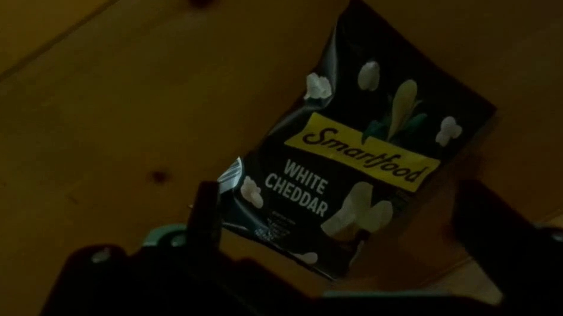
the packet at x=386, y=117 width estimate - 0.15 meters.
